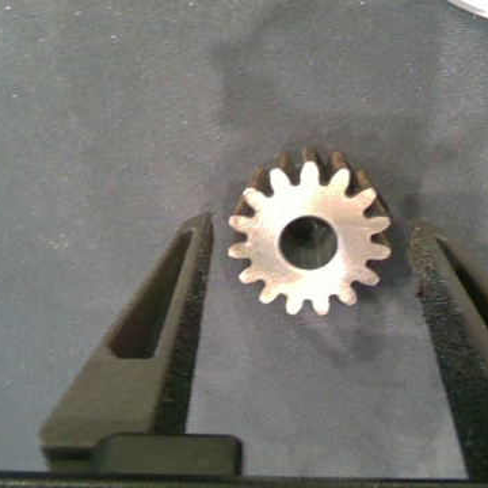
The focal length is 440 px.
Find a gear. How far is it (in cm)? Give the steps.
Pixel: (311, 244)
Edge pixels: (263, 281), (366, 177)
Size in pixels = √((366 − 263)² + (281 − 177)²) = 146 px
Real size ≈ 3.9 cm
Depth = focal length × real size ÷ size in pixels = 440 × 3.9 ÷ 146 = 11.8 cm
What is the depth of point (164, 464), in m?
0.060
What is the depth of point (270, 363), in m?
0.159
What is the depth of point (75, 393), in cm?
7.0
